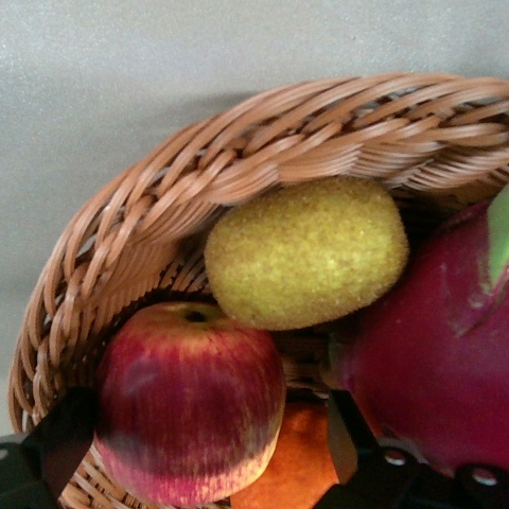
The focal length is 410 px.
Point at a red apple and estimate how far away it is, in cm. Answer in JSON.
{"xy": [187, 398], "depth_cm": 12.5}
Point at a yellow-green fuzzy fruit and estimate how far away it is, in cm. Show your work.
Position in the image: (306, 252)
Edges: (209, 281), (404, 228)
Apparent size = √((404 − 209)² + (281 − 228)²) = 202 px
Real size ≈ 6.1 cm
Depth = focal length × real size ÷ apparent size = 410 × 6.1 ÷ 202 = 12.4 cm
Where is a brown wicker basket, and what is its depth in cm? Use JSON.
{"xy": [213, 170], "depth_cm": 10.7}
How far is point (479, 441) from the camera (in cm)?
10.5
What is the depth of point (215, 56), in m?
0.156
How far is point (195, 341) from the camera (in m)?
0.134
